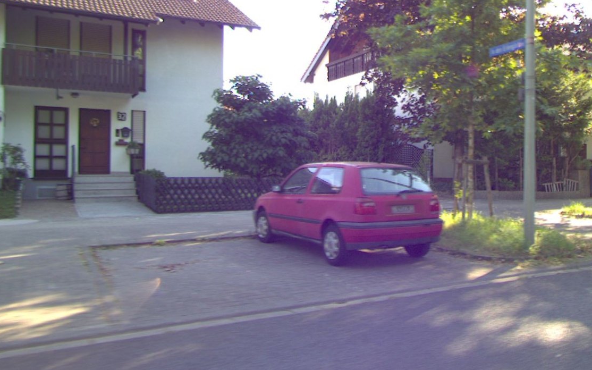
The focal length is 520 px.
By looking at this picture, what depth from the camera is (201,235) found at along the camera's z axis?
9.68 m

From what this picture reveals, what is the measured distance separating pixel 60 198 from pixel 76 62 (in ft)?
12.9

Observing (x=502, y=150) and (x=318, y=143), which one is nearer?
(x=502, y=150)

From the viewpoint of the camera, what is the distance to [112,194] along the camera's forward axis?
16.0 meters

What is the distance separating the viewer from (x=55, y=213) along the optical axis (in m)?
12.9

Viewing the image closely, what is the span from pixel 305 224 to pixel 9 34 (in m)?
13.4

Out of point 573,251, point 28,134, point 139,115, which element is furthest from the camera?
point 139,115

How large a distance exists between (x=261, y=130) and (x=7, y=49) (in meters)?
7.44

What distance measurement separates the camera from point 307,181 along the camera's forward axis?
26.8 ft

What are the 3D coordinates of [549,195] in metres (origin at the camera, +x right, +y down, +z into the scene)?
(9.84, 0.41, 19.60)

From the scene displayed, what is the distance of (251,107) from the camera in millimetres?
15053

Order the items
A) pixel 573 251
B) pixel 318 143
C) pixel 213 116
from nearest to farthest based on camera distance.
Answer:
pixel 573 251 → pixel 213 116 → pixel 318 143

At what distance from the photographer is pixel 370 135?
2261cm

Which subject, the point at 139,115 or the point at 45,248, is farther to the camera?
the point at 139,115

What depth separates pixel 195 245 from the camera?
903 centimetres

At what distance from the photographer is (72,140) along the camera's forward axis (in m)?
17.5

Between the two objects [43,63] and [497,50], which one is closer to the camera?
[497,50]

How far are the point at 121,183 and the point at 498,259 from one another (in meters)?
12.5

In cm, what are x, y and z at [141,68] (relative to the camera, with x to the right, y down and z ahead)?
(-526, -383, 1829)

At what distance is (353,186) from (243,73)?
33.1ft

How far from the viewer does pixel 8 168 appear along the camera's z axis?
615 inches

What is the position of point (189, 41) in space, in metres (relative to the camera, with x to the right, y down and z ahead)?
(-3.78, -4.96, 18.96)

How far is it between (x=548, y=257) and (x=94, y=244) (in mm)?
7156
